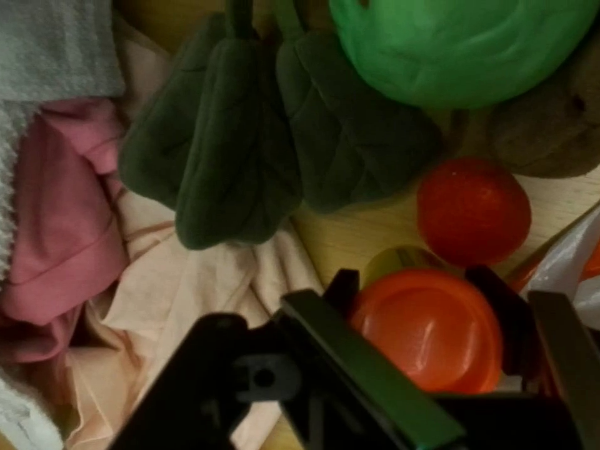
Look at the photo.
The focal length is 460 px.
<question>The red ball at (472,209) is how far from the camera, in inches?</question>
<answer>6.8 inches.</answer>
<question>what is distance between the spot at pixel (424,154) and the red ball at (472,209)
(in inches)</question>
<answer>1.2 inches.</answer>
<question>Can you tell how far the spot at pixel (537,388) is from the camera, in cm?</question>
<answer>11.1 centimetres.</answer>
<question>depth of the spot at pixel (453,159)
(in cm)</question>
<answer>18.8 centimetres.</answer>
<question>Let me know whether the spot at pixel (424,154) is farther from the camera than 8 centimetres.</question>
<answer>Yes.</answer>
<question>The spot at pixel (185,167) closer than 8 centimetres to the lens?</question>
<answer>No.</answer>
